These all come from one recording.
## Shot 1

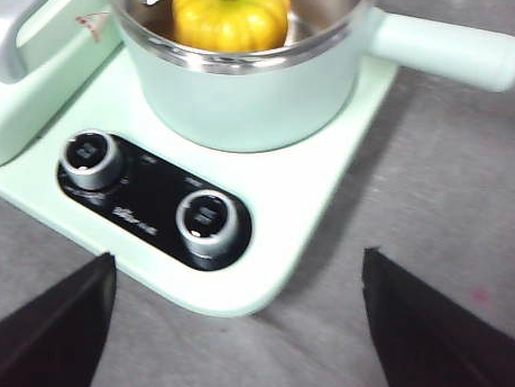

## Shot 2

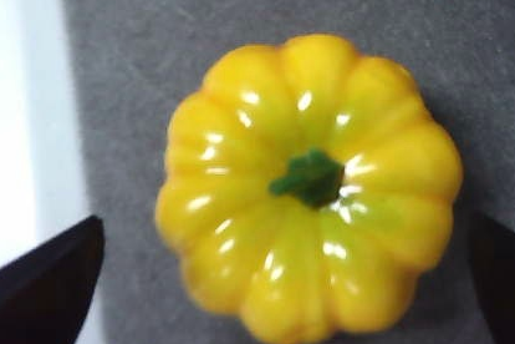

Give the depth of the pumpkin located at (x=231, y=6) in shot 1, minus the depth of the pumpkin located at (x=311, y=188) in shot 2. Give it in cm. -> 19.2 centimeters
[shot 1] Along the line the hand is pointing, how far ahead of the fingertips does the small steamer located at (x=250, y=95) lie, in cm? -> 16.1 centimeters
